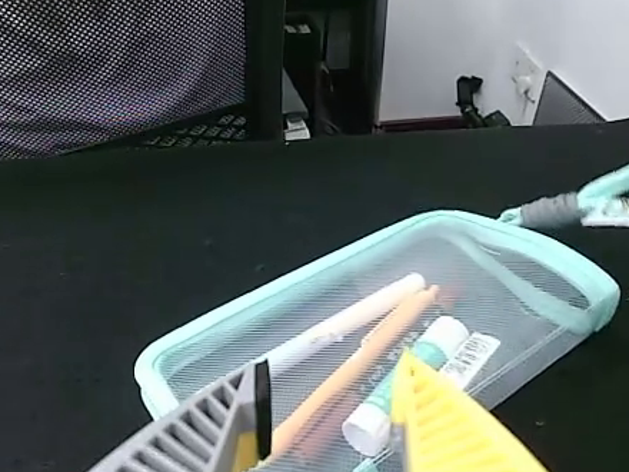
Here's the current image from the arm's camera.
Of the spot at x=200, y=200 and the spot at x=252, y=45, the more distant from the viewpoint is the spot at x=252, y=45.
The distance between the lens and the spot at x=598, y=56 is 1.36 m.
The distance between the lens and the white pen at x=346, y=318 is 0.33 m.
Between the spot at x=296, y=345 and the spot at x=521, y=60, the more distant from the lens is the spot at x=521, y=60.
From the viewpoint of this photo, the spot at x=95, y=302 is 0.35 m away.
In this image, the depth of the spot at x=499, y=251 is roughly 0.37 m.
